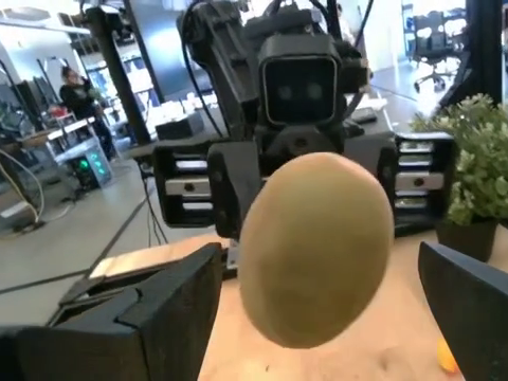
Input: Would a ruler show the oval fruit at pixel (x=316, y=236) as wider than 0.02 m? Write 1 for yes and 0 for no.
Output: 1
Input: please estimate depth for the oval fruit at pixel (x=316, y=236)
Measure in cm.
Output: The oval fruit at pixel (x=316, y=236) sits about 10.3 cm away.
